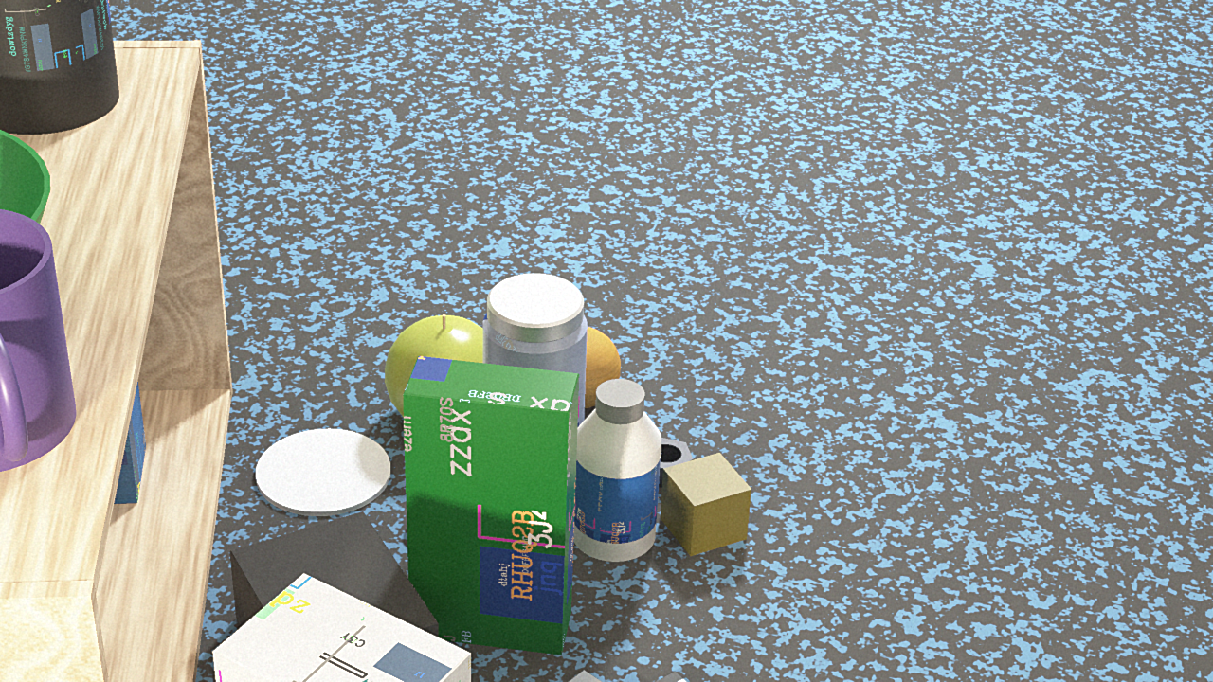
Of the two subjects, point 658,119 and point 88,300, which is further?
point 658,119

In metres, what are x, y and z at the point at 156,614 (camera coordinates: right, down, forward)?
(-0.270, 0.164, 1.165)

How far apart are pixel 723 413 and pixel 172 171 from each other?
0.46 metres

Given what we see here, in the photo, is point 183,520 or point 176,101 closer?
point 176,101

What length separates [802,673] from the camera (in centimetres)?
115.7

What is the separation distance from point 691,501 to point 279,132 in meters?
0.64

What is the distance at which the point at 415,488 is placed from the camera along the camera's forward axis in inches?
43.46

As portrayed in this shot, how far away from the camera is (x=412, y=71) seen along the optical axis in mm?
1791

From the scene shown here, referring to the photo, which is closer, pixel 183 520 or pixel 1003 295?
pixel 183 520

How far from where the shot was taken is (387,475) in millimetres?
1291

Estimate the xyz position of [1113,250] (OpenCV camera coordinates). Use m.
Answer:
(0.411, -0.073, 1.571)

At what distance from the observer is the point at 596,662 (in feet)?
3.80

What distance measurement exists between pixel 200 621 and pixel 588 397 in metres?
0.32

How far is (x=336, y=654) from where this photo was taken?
35.48 inches

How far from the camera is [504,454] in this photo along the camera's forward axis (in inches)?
42.56

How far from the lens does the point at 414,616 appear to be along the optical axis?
110.7 cm

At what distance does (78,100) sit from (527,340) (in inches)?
12.06
